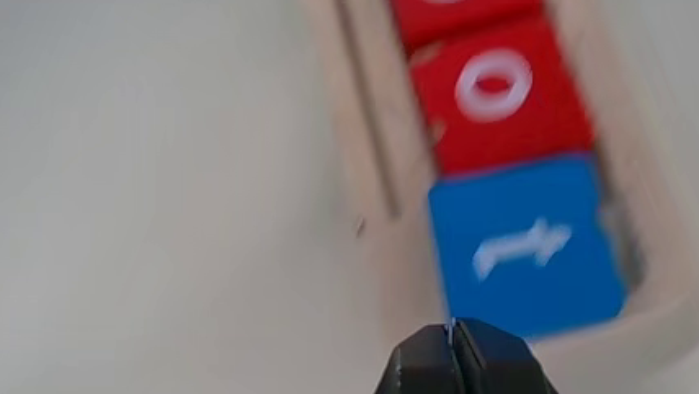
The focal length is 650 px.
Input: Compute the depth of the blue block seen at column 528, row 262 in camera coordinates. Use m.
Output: It's roughly 0.113 m from the lens.
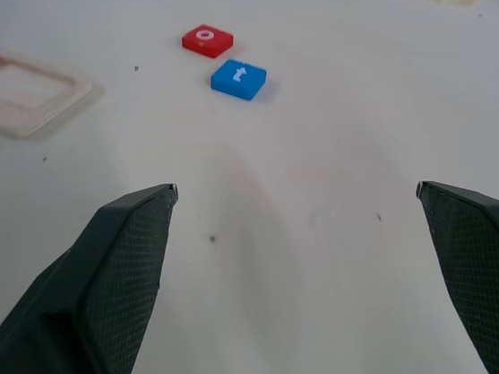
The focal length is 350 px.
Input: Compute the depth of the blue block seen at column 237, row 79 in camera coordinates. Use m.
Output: It's roughly 0.248 m from the lens.
